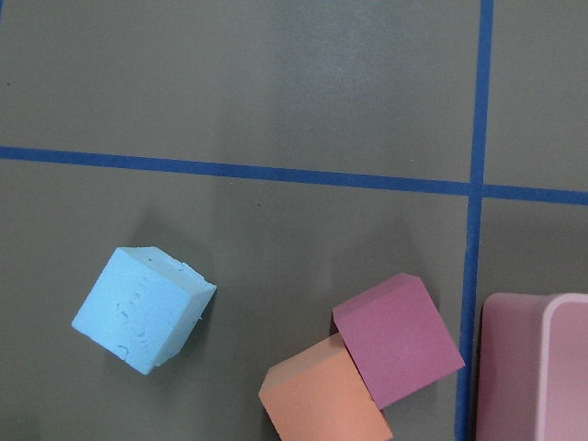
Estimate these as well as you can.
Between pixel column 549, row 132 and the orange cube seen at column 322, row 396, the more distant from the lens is pixel column 549, row 132.
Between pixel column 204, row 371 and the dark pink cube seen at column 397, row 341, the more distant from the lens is pixel column 204, row 371.
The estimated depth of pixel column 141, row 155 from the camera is 36 cm.
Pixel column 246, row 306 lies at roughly 34 cm from the camera.
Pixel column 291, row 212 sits 35 cm from the camera.
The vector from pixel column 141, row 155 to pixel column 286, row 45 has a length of 16 cm.
